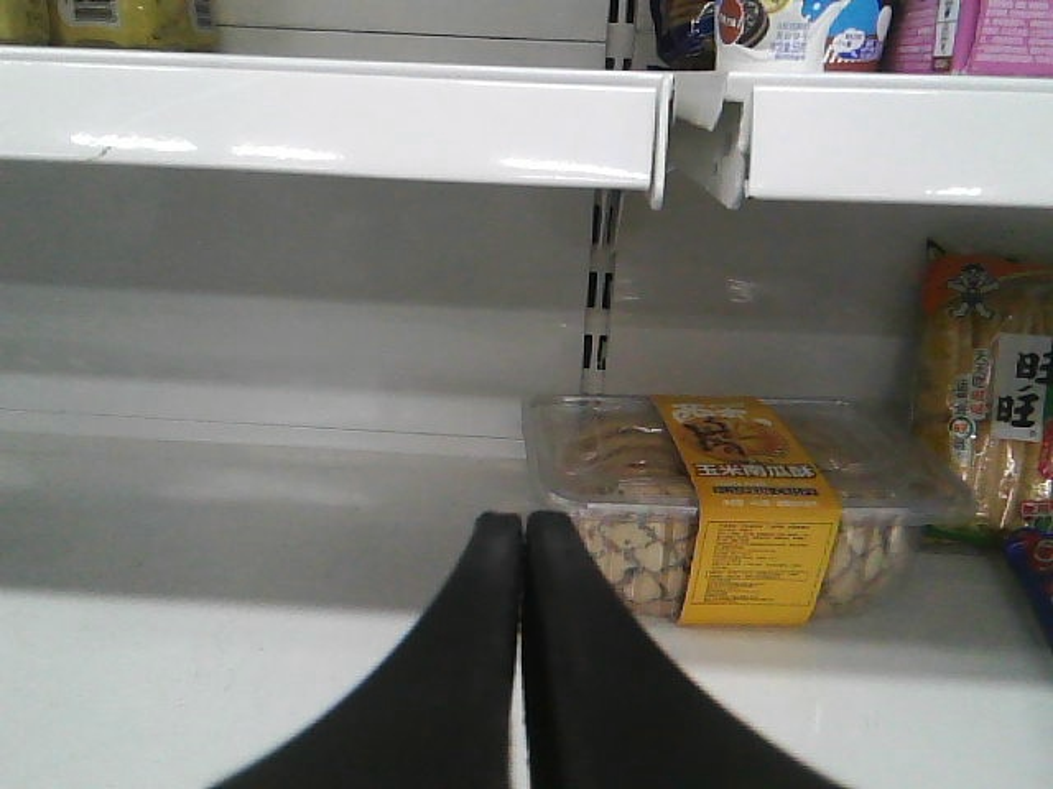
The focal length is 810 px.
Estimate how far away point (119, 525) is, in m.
0.55
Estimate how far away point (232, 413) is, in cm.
65.9
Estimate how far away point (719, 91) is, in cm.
21.6
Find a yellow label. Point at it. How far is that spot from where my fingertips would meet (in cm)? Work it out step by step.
Where the fingertips would meet: pixel (522, 570), depth ≈ 12.0 cm
Yellow label: pixel (769, 510), depth ≈ 41.6 cm
Ahead = object depth − fingertip depth = 41.6 − 12.0 = 29.6 cm
Right of the fingertips ≈ 12.6 cm
Down from the fingertips ≈ 4.3 cm
Distance = √(ahead² + right² + down²) = √(29.6² + 12.6² + 4.3²) = 32.5 cm
